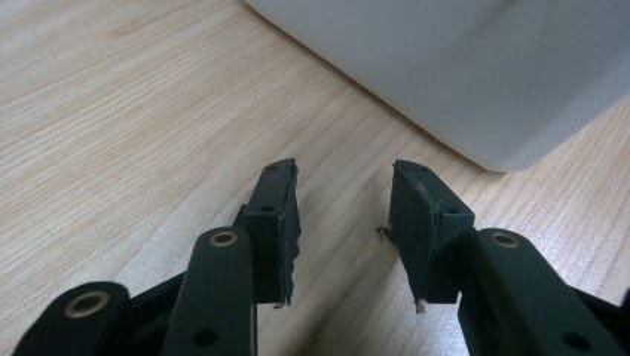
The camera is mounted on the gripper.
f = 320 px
the box wall @ (x=474, y=67) depth estimate	8.9 cm
nearer the camera, the point at (x=492, y=134) or the point at (x=277, y=135)	the point at (x=492, y=134)
the point at (x=272, y=156) vs the point at (x=186, y=21) closest	the point at (x=272, y=156)
sensor-to-point at (x=128, y=200) distance	11.3 cm
